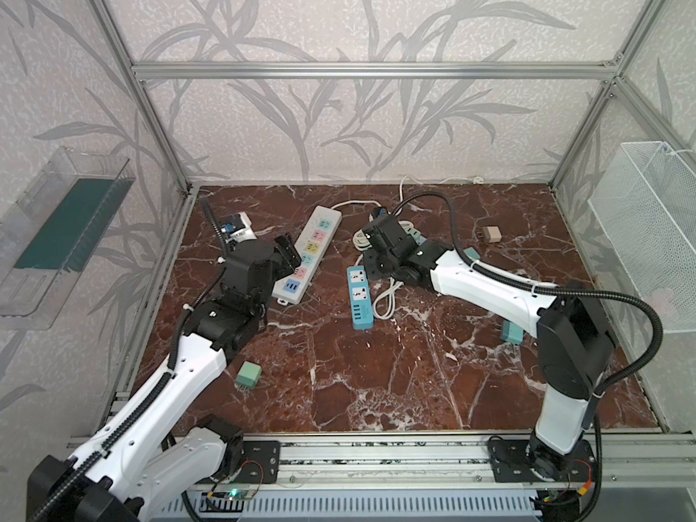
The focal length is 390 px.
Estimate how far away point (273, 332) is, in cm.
93.7
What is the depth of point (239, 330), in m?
0.548
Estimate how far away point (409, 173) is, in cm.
126.1
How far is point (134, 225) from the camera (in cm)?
102.5
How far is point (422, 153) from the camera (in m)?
1.216
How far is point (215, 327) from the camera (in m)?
0.541
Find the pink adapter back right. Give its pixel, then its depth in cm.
(492, 235), 109.1 cm
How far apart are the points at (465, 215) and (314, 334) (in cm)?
56.8
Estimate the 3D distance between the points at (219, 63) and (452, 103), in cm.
62.2
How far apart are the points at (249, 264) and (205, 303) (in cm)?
9.4
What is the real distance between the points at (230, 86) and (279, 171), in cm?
31.8
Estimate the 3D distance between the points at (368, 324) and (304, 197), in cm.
47.3
